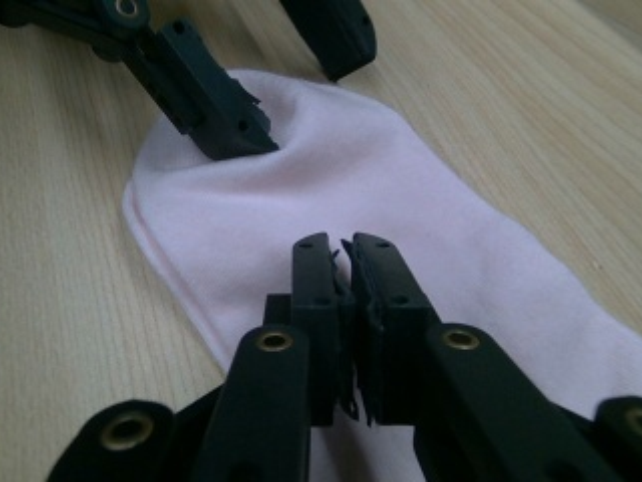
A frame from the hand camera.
In this image, the depth of point (542,233) is roughly 128 millimetres.
From point (594,83) to point (430,73) it is 59 millimetres.
Looking at point (594,83) and point (79,324), the one further back is point (594,83).
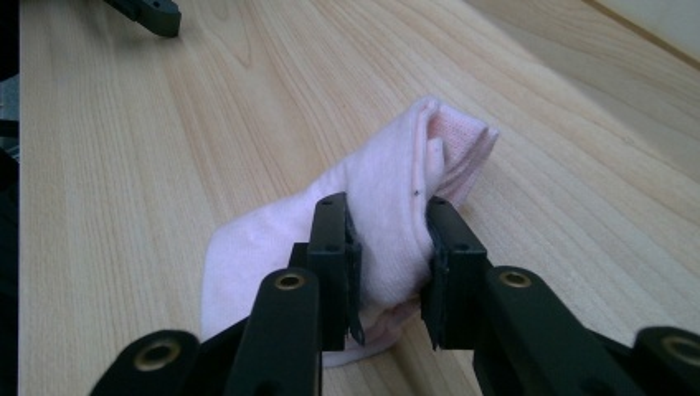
In this image, the depth of the pale woodgrain desk @ (165,141) is roughly 172 millimetres.
From the sock @ (388,205) to point (283,236) it is 44 millimetres.
Looking at point (560,162) and the sock @ (388,205), the one further back is point (560,162).
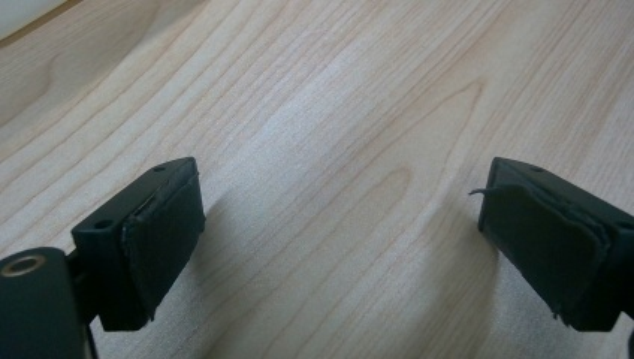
In this image, the depth of the table @ (337,112) is roughly 116 millimetres.
From point (325,38) to the table @ (337,112) it is 36 millimetres.
Looking at point (546,338) and point (325,38), the one further back is point (325,38).
